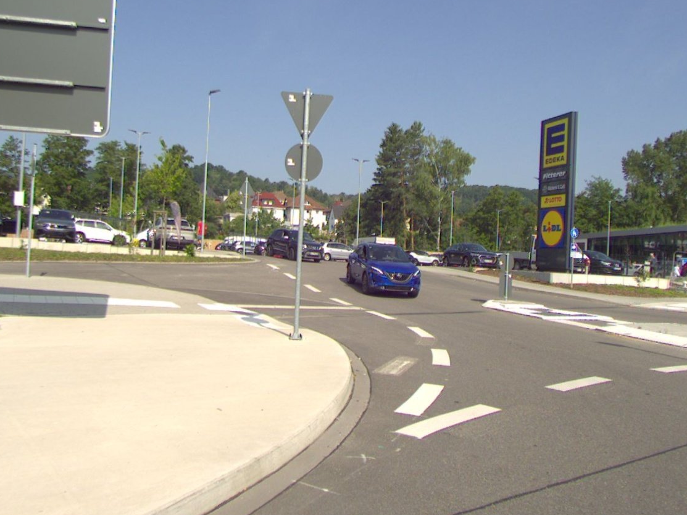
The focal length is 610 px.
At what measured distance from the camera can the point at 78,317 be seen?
10.3 m

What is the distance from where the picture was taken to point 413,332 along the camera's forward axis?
1216cm

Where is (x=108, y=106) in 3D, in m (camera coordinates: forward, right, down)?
(7.82, -3.11, -1.92)

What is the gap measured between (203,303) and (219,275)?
7.80 m

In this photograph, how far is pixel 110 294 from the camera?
1343cm

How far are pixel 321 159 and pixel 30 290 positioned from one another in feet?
24.7

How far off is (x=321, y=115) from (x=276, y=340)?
11.3 ft

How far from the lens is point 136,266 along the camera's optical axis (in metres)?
22.6

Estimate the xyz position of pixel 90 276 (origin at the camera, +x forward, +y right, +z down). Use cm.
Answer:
(1825, -778, 56)

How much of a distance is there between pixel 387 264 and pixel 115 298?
31.5 ft

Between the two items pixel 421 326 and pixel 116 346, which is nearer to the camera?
pixel 116 346

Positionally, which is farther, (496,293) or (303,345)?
(496,293)

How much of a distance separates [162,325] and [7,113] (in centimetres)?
399

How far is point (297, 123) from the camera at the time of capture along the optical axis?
946cm

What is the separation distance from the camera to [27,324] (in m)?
9.23

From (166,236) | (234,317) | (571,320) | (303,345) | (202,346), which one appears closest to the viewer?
(202,346)

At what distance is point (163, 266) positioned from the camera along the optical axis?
75.7ft

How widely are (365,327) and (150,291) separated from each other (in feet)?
18.7

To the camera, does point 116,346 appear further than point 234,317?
No

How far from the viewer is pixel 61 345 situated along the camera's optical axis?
7.62 m

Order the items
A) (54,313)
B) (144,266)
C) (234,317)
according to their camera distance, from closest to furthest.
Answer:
(54,313) < (234,317) < (144,266)

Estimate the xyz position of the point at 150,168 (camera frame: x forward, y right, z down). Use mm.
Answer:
(25717, -8296, -3688)

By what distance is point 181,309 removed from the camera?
40.6 ft
